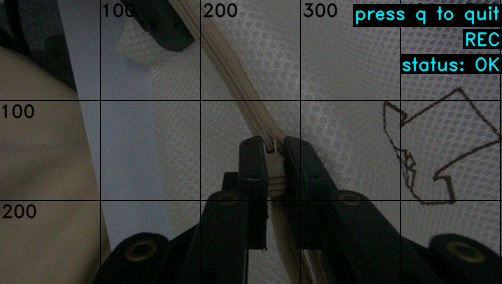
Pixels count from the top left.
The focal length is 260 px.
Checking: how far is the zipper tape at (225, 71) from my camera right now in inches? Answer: About 3.8 inches
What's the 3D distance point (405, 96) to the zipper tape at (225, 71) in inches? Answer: About 4.0 inches
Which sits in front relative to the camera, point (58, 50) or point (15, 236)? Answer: Point (15, 236)
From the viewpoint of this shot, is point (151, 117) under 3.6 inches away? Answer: No
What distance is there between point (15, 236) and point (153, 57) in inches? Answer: About 6.0 inches
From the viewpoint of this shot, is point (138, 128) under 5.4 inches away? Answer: No
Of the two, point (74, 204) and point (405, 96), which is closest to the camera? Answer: Point (405, 96)
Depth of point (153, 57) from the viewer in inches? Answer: About 6.6 inches
